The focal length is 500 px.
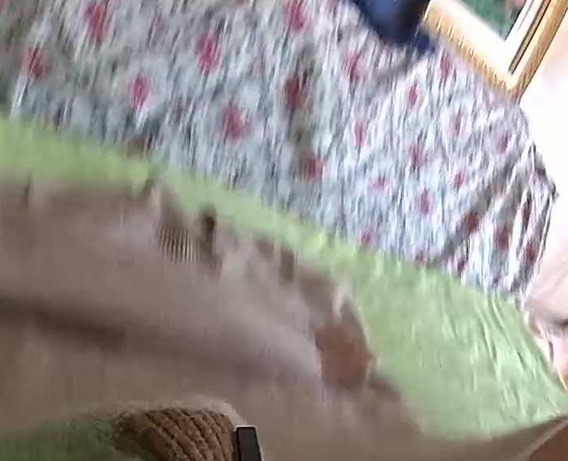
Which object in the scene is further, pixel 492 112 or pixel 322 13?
pixel 492 112

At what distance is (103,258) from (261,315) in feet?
0.575

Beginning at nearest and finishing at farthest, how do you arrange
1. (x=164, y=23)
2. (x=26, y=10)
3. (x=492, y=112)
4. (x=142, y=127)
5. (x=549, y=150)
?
1. (x=26, y=10)
2. (x=164, y=23)
3. (x=142, y=127)
4. (x=492, y=112)
5. (x=549, y=150)

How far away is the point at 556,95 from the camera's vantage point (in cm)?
118.3

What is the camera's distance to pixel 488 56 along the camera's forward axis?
1052mm

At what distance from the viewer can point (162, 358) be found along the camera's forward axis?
39.1 cm

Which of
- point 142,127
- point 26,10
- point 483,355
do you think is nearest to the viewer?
point 26,10

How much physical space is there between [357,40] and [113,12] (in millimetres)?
363

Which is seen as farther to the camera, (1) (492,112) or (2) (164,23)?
(1) (492,112)

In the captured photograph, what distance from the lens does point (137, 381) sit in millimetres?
353

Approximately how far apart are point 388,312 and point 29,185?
517 millimetres

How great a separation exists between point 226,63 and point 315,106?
0.152m

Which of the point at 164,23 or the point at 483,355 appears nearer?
the point at 164,23

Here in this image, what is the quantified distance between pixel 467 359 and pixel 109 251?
56.6 cm

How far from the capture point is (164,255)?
0.493 meters

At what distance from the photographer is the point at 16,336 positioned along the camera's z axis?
314 millimetres

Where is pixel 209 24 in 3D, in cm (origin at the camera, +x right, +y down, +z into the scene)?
(-8.6, -26.8, 59.8)

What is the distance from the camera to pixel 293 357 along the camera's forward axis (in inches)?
19.29

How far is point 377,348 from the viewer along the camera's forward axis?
2.053ft

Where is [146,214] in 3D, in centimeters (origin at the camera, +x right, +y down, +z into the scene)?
(-14.3, -1.8, 50.9)

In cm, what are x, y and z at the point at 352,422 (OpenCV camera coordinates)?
(7.2, 18.7, 46.5)

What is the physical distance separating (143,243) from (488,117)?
2.561 ft

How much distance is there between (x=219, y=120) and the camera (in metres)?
0.685
